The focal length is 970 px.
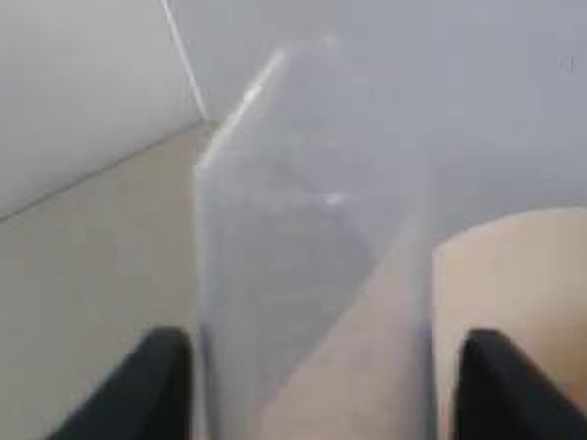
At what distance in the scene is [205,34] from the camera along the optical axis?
72.6 centimetres

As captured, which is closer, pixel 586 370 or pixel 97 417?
pixel 97 417

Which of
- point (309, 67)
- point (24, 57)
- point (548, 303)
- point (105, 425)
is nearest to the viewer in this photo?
point (105, 425)

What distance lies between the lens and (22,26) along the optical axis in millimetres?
736

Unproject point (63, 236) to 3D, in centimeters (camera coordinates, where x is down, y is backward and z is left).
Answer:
(1.2, -74.9, 17.4)

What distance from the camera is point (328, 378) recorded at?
4.45 inches

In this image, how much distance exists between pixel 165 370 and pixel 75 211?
694mm

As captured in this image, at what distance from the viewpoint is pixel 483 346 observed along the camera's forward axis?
0.111m

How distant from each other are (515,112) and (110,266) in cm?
37.1

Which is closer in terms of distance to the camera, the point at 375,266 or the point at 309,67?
the point at 375,266

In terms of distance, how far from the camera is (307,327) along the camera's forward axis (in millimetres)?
113

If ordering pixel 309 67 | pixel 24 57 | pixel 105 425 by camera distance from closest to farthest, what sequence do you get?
1. pixel 105 425
2. pixel 309 67
3. pixel 24 57

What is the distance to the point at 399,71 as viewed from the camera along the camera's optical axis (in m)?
0.476

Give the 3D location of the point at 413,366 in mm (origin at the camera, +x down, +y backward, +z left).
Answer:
(17, -116, -14)

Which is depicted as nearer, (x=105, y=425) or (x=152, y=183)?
(x=105, y=425)

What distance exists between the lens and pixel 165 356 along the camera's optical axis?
0.351ft

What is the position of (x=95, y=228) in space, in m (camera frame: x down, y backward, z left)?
(0.006, -0.745, 0.150)

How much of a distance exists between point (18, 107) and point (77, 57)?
0.194 feet

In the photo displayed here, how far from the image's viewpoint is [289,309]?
11.3 cm

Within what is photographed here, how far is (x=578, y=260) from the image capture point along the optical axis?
339 mm

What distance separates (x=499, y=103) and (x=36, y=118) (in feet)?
1.532

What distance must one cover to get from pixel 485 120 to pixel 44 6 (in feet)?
1.412

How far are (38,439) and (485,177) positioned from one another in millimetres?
289
